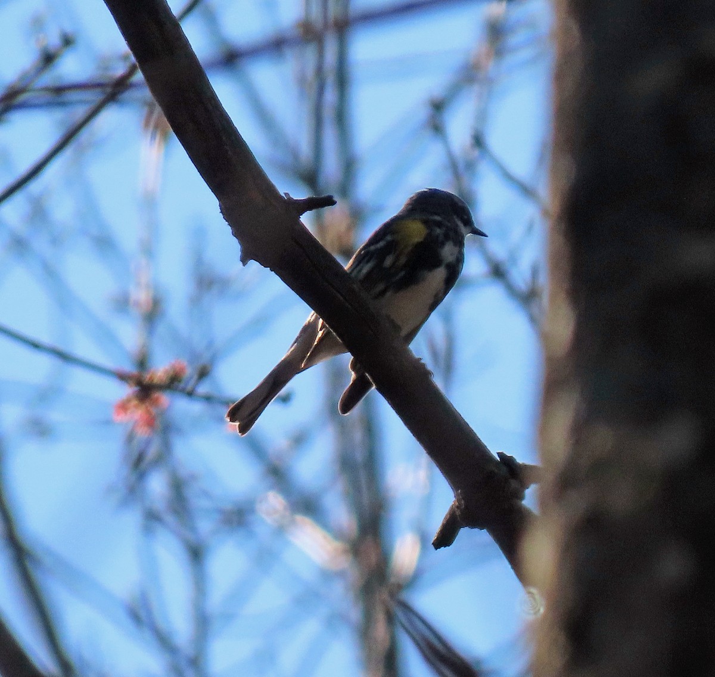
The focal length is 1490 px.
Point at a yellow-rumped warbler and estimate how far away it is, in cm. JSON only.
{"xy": [389, 282], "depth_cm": 57.4}
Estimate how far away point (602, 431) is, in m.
0.279
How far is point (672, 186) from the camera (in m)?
0.279
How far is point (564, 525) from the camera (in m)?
0.280
